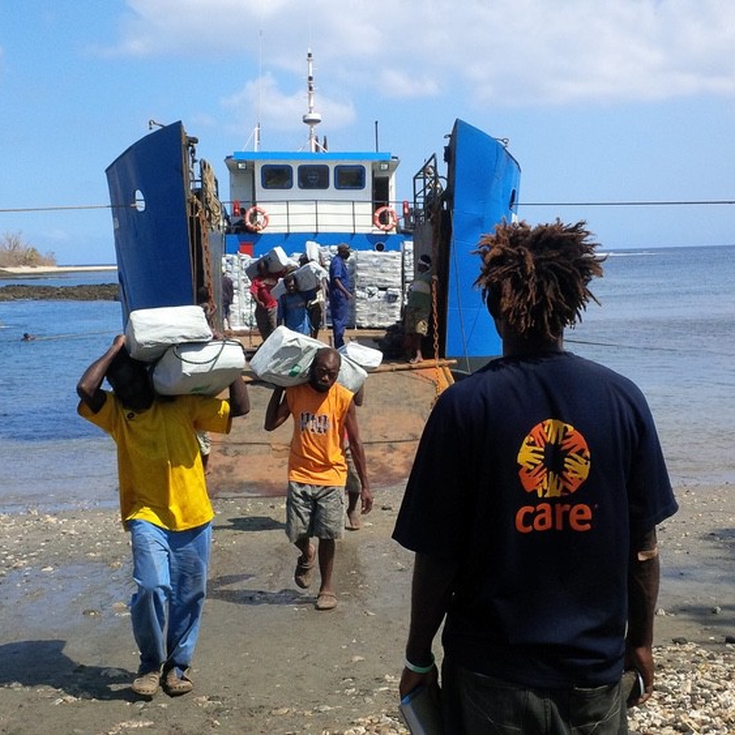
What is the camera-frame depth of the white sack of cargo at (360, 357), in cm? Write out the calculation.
Opposite edges: (343, 345), (380, 365)
Actual size across the line of sight ≈ 26.3 cm
Size in the image = sqrt((380 - 343)^2 + (365 - 345)^2) = 42 px
Focal length ≈ 1130 px
Depth = focal length * actual size / size in the image = 1130 * 26.3 / 42 = 707.6 cm
